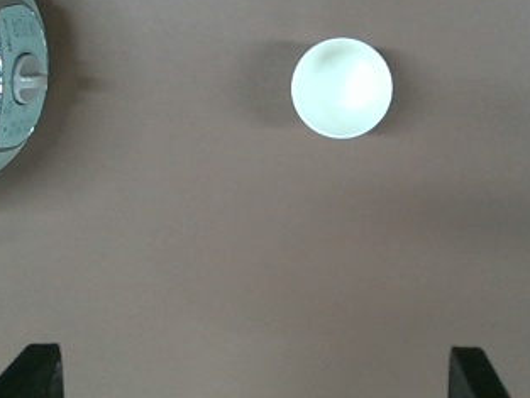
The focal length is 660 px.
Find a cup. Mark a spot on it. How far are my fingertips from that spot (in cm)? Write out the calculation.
Where the fingertips would meet: at (255, 382), depth ≈ 16.4 cm
Cup: at (341, 85), depth ≈ 53.2 cm
Forward = object depth − fingertip depth = 53.2 − 16.4 = 36.8 cm
Right of the fingertips ≈ 4.6 cm
Down from the fingertips ≈ -10.2 cm
Distance = √(forward² + right² + down²) = √(36.8² + 4.6² + (-10.2)²) = 38.5 cm
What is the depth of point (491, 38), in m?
0.572
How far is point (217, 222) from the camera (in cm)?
61.3
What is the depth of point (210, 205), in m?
0.610
